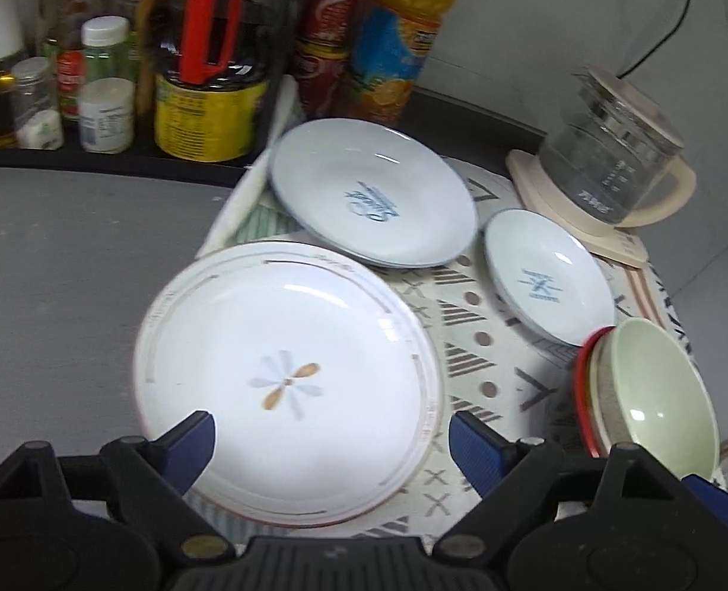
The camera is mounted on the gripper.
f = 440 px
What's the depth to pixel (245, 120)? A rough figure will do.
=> 34 centimeters
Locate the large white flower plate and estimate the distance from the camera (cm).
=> (288, 386), 28 centimeters
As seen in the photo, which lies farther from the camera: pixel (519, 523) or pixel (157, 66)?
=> pixel (157, 66)
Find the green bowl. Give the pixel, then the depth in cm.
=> (653, 392), 32 centimeters
